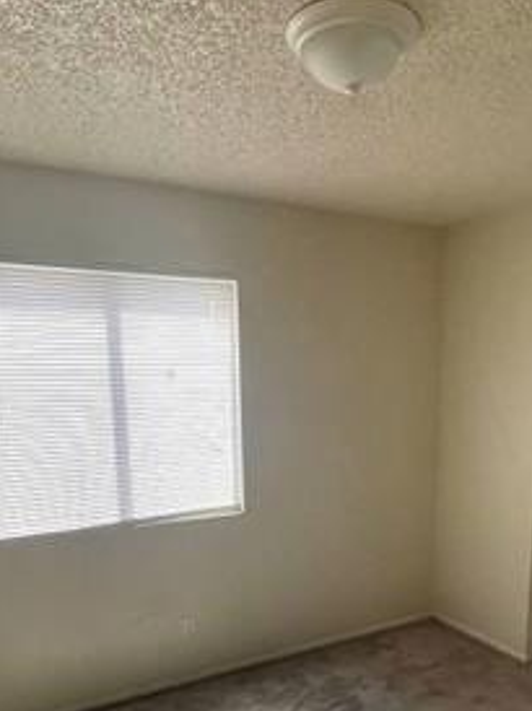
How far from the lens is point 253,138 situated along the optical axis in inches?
100

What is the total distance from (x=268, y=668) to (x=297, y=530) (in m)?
0.76

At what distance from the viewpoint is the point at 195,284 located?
127 inches

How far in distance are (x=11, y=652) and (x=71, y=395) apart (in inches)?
45.5

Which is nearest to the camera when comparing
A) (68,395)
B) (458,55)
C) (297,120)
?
(458,55)

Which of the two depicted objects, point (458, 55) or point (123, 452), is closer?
point (458, 55)

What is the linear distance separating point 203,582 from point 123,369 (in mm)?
1119

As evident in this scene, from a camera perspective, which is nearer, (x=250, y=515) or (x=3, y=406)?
(x=3, y=406)

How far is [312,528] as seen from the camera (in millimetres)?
3435

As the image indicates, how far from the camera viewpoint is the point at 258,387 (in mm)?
3305

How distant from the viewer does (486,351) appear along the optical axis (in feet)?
11.7

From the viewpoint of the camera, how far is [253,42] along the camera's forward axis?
1.87 m

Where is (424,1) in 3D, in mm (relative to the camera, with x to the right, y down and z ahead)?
(376, -780, 1658)

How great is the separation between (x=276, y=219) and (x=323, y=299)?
45 centimetres

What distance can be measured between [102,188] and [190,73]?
1086 millimetres

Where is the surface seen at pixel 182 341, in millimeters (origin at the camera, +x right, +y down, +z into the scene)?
(-380, -28, 3166)

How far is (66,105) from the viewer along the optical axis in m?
2.30

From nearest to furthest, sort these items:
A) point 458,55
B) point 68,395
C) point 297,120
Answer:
point 458,55, point 297,120, point 68,395

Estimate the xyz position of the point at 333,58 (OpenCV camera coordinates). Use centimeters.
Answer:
(18, -69, 176)

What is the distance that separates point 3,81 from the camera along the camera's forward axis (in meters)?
2.14

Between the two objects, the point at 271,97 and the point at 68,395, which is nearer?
the point at 271,97

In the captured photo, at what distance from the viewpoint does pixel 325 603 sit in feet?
11.4

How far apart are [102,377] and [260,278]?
0.92 m
